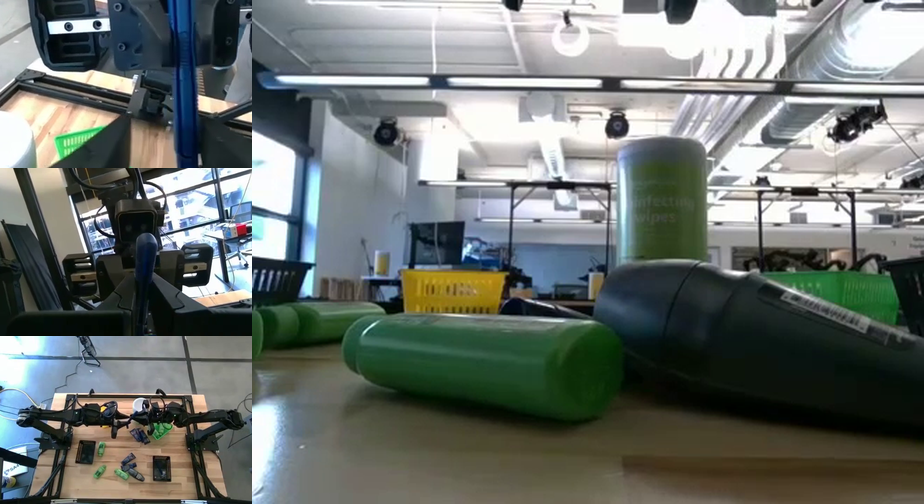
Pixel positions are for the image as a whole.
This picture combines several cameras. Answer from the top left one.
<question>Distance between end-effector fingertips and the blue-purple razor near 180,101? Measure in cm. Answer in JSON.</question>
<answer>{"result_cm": 1.7}</answer>
